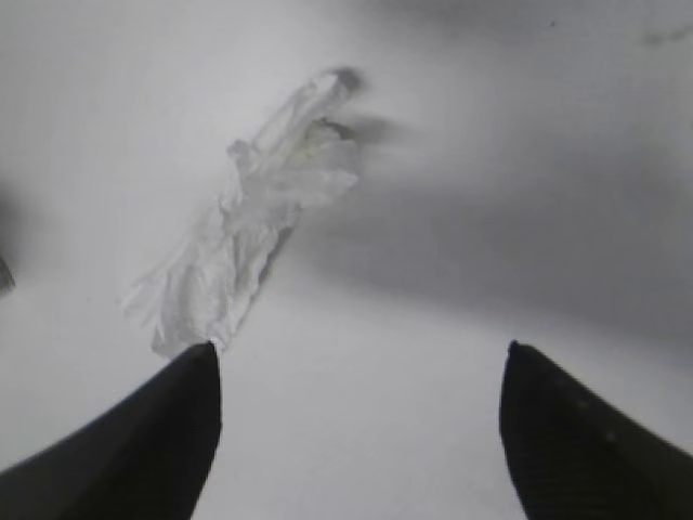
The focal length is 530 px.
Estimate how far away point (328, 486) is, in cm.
18.7
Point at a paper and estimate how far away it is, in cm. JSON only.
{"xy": [299, 163], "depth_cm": 15.4}
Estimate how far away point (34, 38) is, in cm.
16.4
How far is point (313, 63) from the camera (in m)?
0.16
